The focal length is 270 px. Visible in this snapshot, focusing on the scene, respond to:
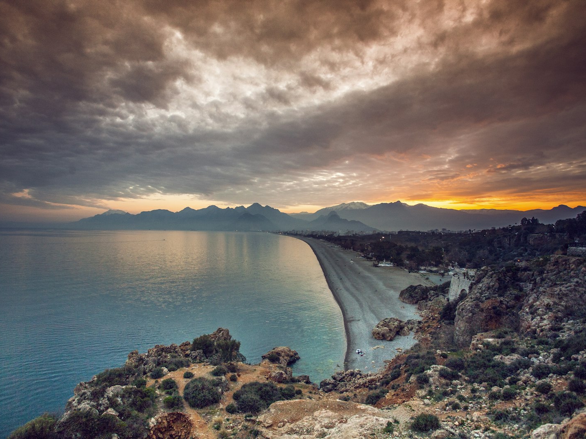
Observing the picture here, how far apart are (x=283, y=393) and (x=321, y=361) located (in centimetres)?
1045

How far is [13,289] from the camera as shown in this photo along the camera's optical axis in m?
49.4

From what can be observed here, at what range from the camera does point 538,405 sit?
34.1ft

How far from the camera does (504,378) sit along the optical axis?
13249 millimetres

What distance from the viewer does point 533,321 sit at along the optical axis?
17682 millimetres

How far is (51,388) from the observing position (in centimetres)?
2091

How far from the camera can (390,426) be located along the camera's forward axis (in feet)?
37.3

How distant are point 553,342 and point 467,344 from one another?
296 inches

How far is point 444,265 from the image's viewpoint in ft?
254

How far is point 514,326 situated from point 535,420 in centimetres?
1251

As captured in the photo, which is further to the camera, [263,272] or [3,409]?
[263,272]

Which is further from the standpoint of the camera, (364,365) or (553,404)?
(364,365)

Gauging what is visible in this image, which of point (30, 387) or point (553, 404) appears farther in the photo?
point (30, 387)

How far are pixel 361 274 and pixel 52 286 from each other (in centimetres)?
6916

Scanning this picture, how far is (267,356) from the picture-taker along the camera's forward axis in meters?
25.8

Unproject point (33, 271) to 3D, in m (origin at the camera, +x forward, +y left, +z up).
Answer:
(67.60, 66.96, -13.63)

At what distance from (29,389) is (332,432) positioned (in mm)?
24691

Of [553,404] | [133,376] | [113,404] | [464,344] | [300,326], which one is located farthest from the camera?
[300,326]

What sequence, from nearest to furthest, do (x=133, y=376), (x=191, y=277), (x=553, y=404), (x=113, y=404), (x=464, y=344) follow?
(x=553, y=404) < (x=113, y=404) < (x=133, y=376) < (x=464, y=344) < (x=191, y=277)

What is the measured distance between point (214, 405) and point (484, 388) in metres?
14.1

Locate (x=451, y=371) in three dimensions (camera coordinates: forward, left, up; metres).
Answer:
(15.12, -8.75, -8.46)

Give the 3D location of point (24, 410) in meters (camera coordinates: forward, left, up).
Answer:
(18.35, 18.87, -13.50)

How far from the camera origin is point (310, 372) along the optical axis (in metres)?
24.8
